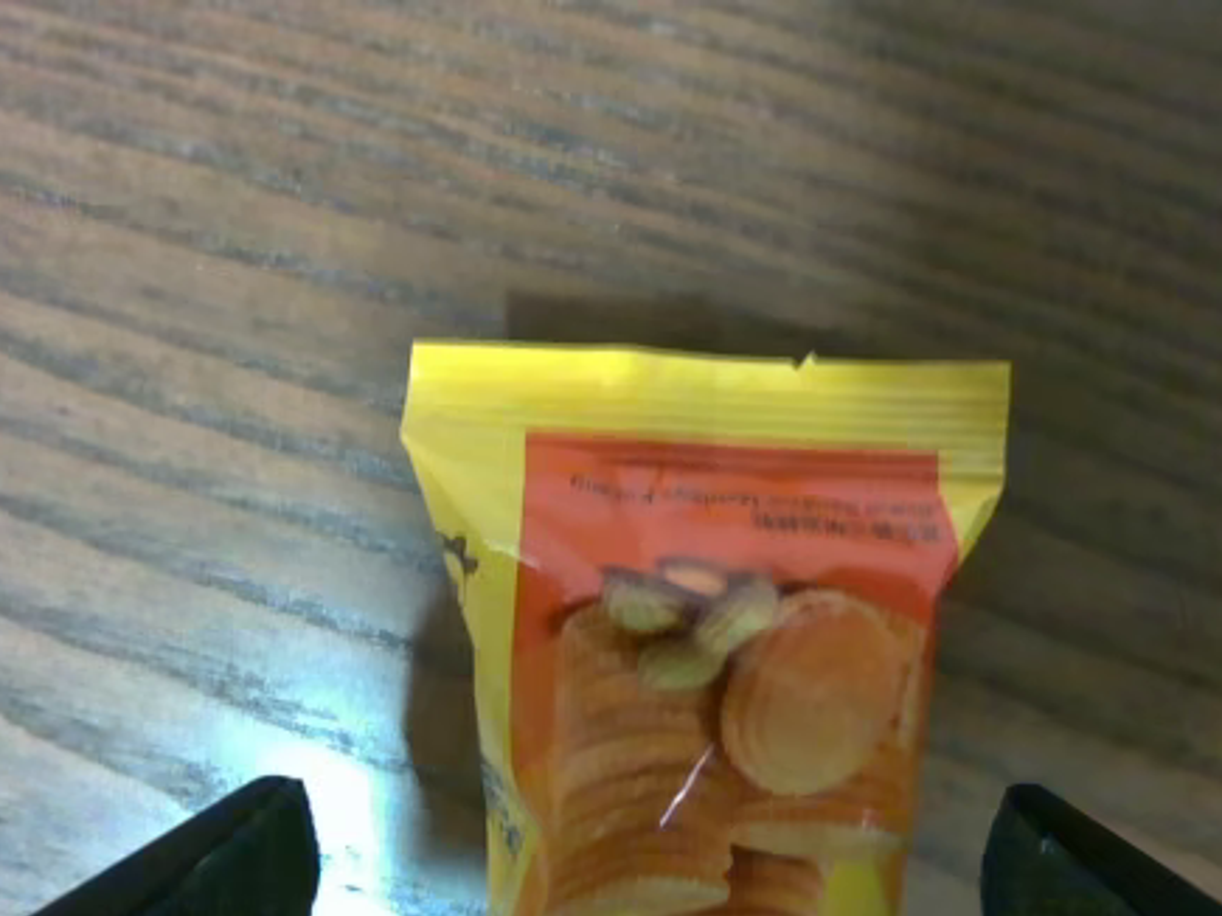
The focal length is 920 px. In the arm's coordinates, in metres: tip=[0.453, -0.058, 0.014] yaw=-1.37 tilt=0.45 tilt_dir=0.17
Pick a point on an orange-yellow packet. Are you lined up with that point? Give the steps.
Orange-yellow packet: at (709, 515)
Where the gripper would land: (636, 829)
Error right in the picture ≈ 0.007 m
Error up in the picture ≈ 0.032 m
Picture right, in the arm's axes = (cos(yaw), sin(yaw)) = (cos(-1.37), sin(-1.37)) = (0.199, -0.980)
Picture up, in the arm's axes = (-sin(yaw), cos(yaw)) = (0.980, 0.199)
Move = error right × picture right + error up × picture up = 0.007 × (0.199, -0.980) + 0.032 × (0.980, 0.199) = (0.033, 0.000) m
Goal = tip + move = (0.453, -0.058) + (0.033, 0.000) = (0.486, -0.058) m
Length of the move = √(0.033² + 0.000²) = 0.033 m
Lined up (within 0.02 m)? 0.033 ≥ 0.02, so no
